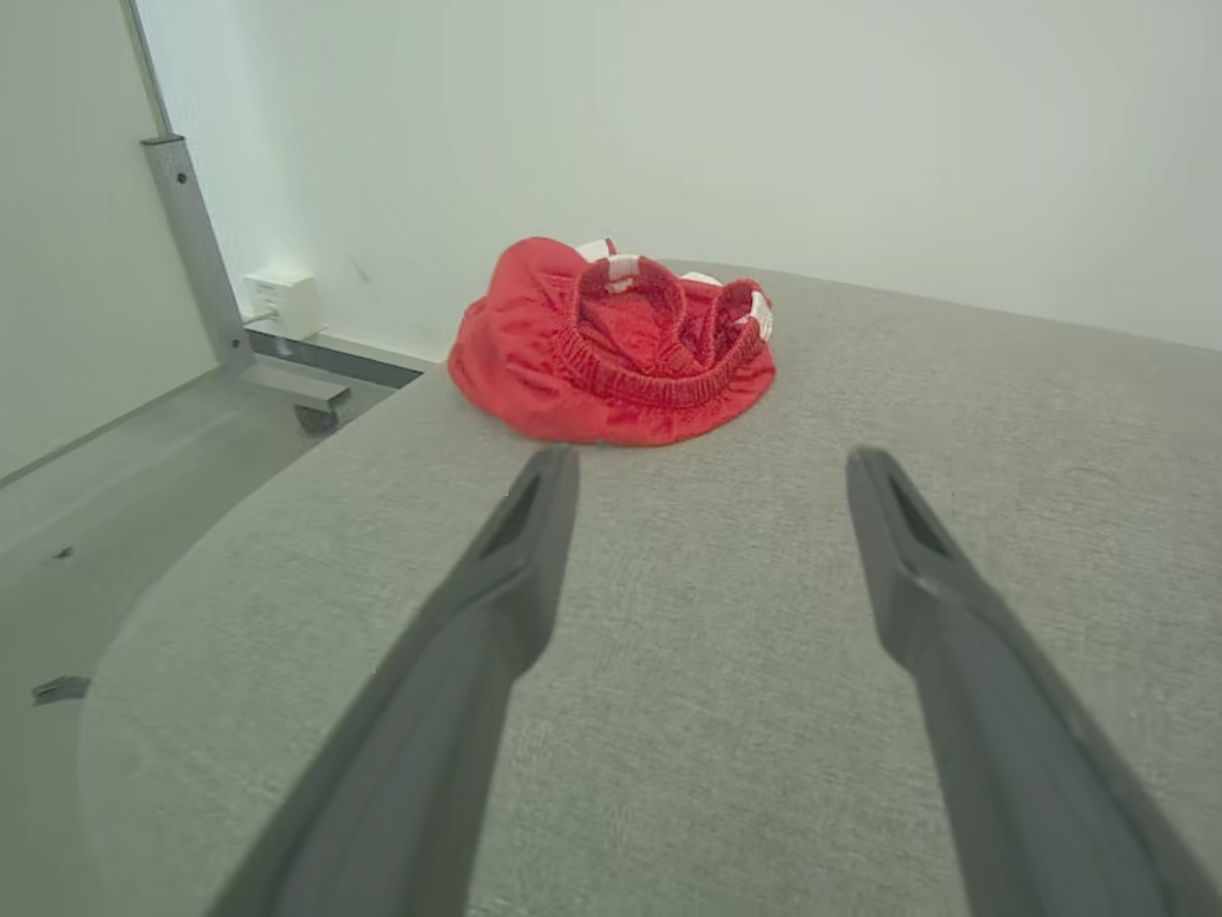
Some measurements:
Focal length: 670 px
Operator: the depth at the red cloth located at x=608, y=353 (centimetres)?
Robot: 35.0 centimetres
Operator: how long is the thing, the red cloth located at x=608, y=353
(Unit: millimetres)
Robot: 169 millimetres
